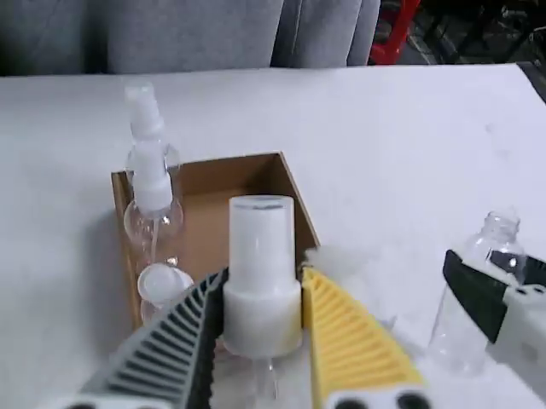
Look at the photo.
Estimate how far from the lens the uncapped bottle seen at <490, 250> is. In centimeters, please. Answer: approximately 23.2 centimeters
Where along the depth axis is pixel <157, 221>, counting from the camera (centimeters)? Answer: approximately 24.1 centimeters
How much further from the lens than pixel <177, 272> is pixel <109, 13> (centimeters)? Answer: approximately 18.3 centimeters
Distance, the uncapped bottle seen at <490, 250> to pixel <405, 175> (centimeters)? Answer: approximately 23.4 centimeters
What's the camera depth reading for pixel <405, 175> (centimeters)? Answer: approximately 45.6 centimeters
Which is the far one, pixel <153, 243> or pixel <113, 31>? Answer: pixel <113, 31>
